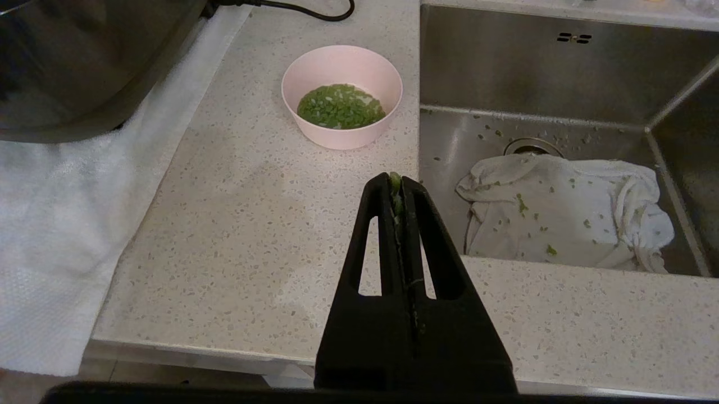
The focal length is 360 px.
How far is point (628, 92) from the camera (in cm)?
58.3
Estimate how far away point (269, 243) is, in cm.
31.2
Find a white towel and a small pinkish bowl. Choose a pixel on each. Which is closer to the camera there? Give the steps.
White towel: at (565, 212), depth ≈ 54.5 cm
Small pinkish bowl: at (340, 63), depth ≈ 38.8 cm
Comparison: 38.8 < 54.5
Closer to the camera: small pinkish bowl
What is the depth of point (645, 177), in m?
0.57
